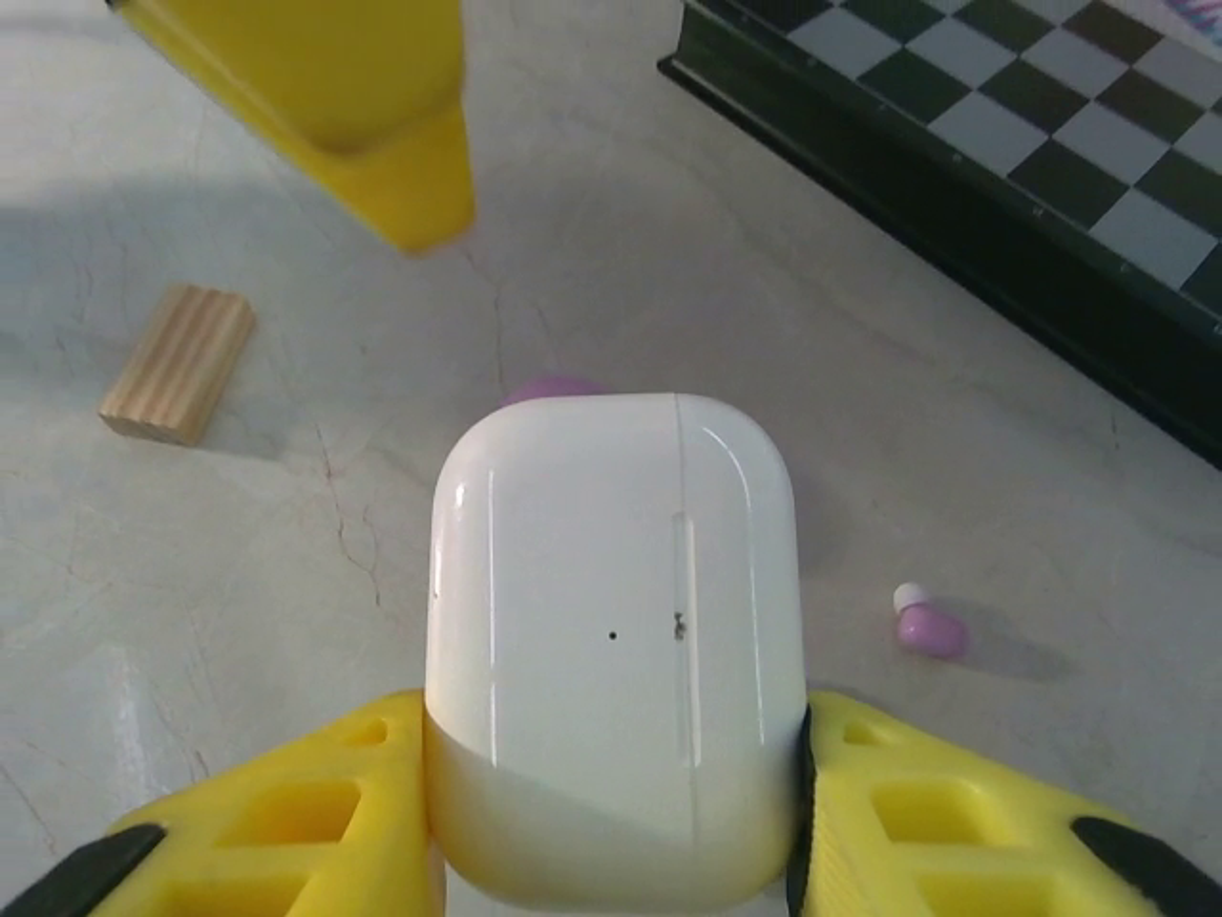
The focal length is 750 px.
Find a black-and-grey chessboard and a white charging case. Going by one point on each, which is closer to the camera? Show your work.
Black-and-grey chessboard: at (1054, 123), depth ≈ 32.9 cm
White charging case: at (617, 682), depth ≈ 7.8 cm
Compare the depths: 7.8 < 32.9
Closer to the camera: white charging case
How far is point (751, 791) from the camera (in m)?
0.077
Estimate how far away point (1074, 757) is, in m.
0.240
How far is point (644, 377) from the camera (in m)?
0.296
